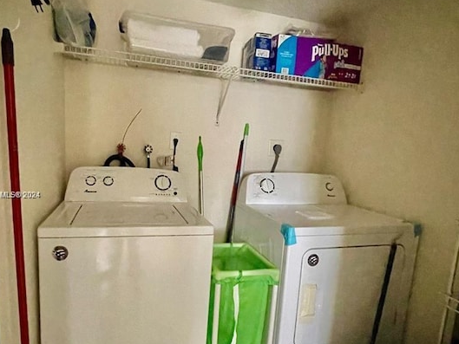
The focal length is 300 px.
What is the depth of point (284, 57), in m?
1.740
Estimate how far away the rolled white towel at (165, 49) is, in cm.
150.9
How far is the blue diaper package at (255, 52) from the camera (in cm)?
175.0
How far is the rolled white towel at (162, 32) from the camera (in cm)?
149.3
